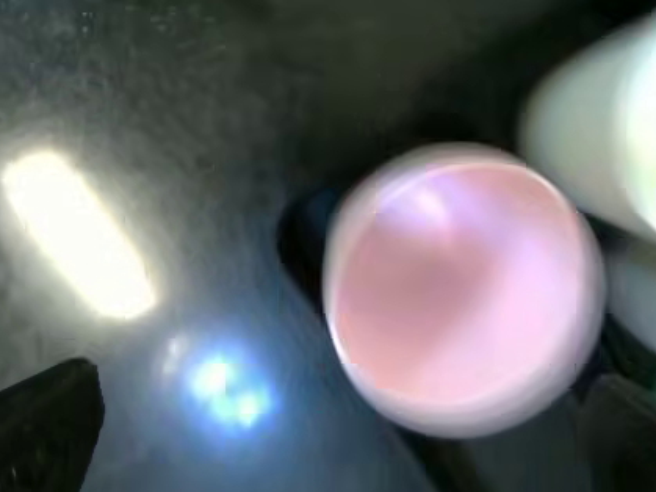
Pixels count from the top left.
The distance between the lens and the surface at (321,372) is 22.5 centimetres.
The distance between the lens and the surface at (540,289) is 14.0 centimetres.
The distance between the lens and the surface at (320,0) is 20.3 centimetres.
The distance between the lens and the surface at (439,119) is 21.6 centimetres.
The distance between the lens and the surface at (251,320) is 21.8 centimetres.
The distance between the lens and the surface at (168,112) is 20.2 centimetres.
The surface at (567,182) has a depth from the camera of 18.9 centimetres.
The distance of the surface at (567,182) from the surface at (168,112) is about 15.6 centimetres.
